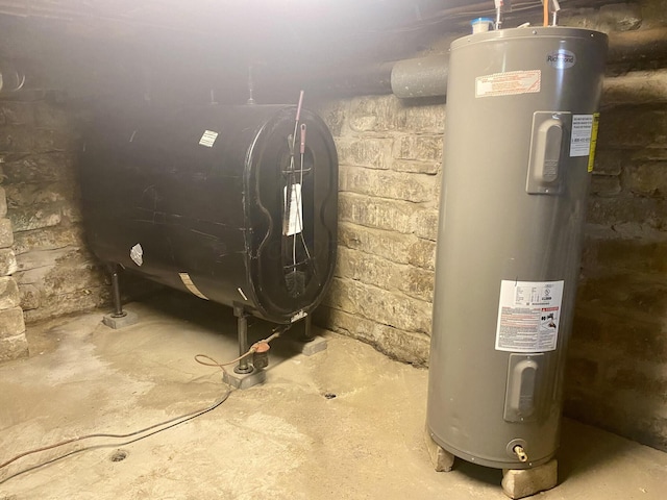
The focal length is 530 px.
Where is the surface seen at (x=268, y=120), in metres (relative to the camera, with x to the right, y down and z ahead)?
(-0.26, -0.52, 2.12)

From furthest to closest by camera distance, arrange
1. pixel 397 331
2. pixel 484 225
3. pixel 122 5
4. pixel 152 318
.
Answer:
pixel 152 318 > pixel 397 331 > pixel 122 5 > pixel 484 225

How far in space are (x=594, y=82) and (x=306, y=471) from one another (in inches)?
57.9

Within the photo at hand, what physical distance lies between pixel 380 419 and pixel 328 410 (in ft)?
0.70

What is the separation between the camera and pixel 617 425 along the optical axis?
1.95m

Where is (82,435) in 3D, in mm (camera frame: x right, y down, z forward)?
(-929, 690, 1973)

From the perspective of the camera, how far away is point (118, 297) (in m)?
2.98

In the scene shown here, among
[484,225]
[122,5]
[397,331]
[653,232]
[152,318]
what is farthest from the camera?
[152,318]

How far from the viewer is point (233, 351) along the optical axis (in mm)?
2631

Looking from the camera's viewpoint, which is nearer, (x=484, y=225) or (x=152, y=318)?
(x=484, y=225)

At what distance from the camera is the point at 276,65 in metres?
2.74

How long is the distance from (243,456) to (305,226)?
1.01 meters

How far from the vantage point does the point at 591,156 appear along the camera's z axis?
148 centimetres

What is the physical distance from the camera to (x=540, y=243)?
4.82ft

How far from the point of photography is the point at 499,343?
60.6 inches

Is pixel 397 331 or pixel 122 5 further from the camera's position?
pixel 397 331

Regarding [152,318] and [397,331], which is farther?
[152,318]

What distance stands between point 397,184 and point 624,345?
1110 millimetres

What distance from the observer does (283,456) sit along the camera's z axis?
1.86m

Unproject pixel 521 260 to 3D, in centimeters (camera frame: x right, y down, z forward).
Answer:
(52, 3, 148)

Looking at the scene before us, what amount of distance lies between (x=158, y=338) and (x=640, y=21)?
2.51 meters

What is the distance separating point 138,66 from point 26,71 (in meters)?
0.56

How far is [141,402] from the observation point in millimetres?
2199
